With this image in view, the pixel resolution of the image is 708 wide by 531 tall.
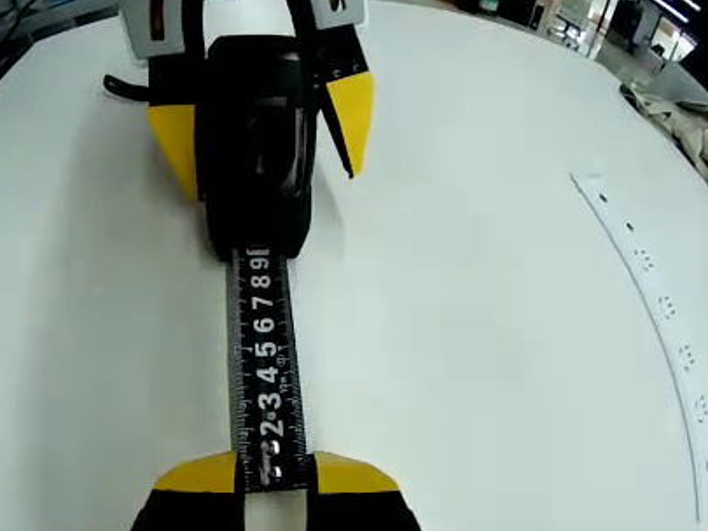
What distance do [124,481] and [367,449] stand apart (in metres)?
0.093

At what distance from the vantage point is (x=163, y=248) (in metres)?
0.160

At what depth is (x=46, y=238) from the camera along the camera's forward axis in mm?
149

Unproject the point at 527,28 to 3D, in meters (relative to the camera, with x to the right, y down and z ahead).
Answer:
(2.331, -2.912, 3.573)

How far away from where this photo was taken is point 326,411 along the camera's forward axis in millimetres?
133

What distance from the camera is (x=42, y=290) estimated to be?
0.436ft

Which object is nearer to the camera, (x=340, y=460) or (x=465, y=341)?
(x=340, y=460)

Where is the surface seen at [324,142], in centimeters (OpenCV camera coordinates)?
(-1.7, -7.8, 22.6)

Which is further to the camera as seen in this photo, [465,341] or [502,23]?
[502,23]

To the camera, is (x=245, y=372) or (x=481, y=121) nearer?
(x=245, y=372)

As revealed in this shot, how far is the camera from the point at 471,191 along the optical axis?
22.5 centimetres

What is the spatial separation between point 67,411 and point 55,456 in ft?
0.068

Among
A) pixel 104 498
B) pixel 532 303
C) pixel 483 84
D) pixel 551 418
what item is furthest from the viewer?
pixel 483 84

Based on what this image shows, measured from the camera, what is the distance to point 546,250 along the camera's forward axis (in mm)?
209

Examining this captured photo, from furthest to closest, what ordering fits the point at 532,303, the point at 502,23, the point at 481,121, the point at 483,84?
the point at 502,23 → the point at 483,84 → the point at 481,121 → the point at 532,303

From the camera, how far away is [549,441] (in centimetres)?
14.2

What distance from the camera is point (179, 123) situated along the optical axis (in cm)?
13.2

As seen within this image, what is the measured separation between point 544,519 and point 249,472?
0.431ft

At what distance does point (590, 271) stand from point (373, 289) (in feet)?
0.507

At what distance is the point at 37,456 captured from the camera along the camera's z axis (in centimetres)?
9.2

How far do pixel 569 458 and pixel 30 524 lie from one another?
0.779ft

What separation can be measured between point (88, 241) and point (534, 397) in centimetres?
23.4

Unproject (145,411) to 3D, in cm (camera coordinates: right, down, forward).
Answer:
(-7.8, 5.6, 11.7)
